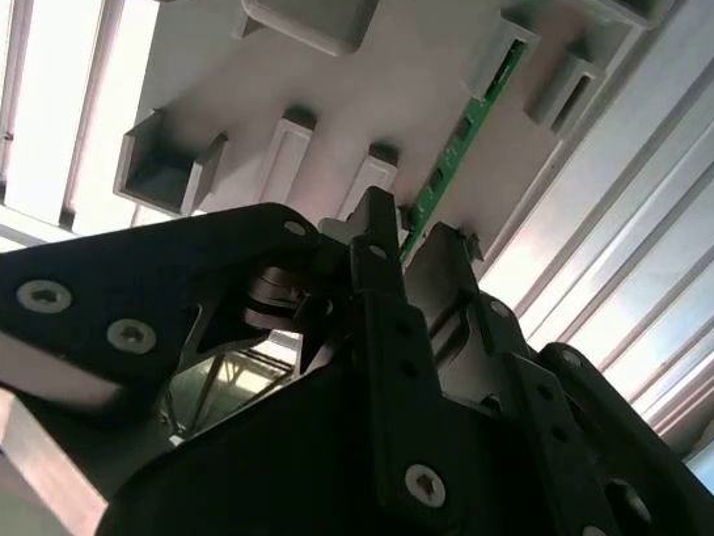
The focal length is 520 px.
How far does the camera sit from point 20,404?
6.9 centimetres

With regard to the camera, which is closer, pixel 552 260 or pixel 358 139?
pixel 358 139

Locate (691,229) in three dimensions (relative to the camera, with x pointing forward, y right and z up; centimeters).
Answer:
(29.8, 19.8, 2.2)

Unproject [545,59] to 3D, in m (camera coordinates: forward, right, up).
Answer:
(0.246, 0.091, 0.101)

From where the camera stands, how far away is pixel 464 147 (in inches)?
9.89

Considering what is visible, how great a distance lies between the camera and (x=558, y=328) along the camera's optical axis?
34.2cm

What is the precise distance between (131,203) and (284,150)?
0.347 feet

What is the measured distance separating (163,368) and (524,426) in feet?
0.186

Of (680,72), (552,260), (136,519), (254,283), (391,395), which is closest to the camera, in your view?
(136,519)

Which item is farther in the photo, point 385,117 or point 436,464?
point 385,117

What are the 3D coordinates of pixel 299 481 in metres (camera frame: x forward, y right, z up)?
(0.067, -0.007, -0.028)

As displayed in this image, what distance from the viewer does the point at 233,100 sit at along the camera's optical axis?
0.263 meters

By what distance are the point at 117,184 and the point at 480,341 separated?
0.670 feet

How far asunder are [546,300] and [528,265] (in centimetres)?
3.1

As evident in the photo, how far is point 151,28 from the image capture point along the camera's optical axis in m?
0.253

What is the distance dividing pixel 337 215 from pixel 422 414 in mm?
223

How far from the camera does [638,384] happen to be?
0.366m

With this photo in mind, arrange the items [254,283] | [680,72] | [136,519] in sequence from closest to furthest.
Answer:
[136,519], [254,283], [680,72]

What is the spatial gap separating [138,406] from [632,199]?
29.4 centimetres

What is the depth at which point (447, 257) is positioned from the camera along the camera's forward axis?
0.464 feet

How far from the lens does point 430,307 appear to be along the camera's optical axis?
13.5 cm

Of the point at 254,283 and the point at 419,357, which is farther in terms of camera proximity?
the point at 254,283

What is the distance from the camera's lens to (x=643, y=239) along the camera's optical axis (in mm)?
303
